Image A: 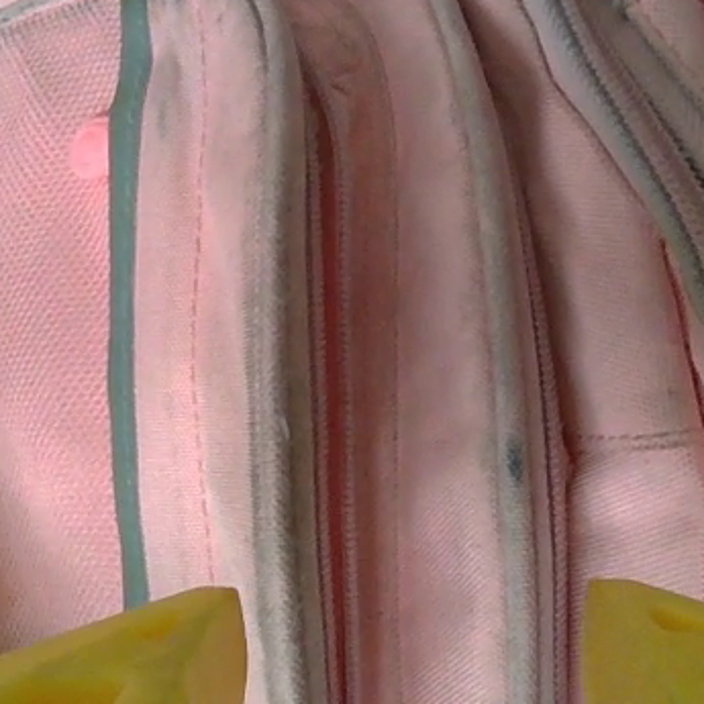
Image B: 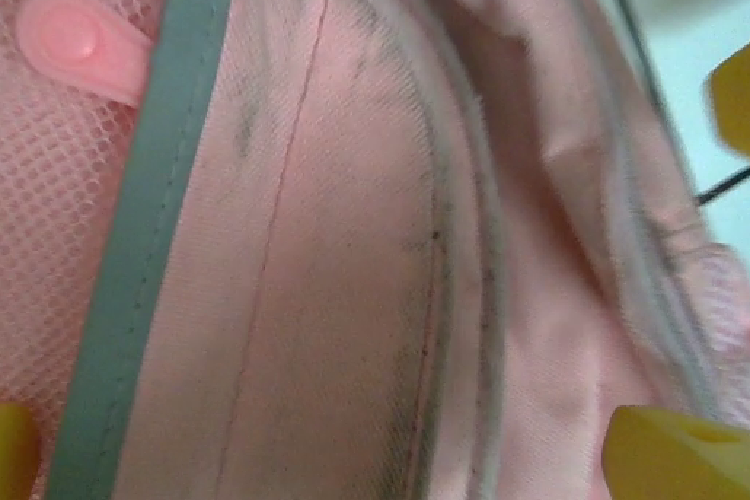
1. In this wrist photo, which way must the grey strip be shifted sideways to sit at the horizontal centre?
right
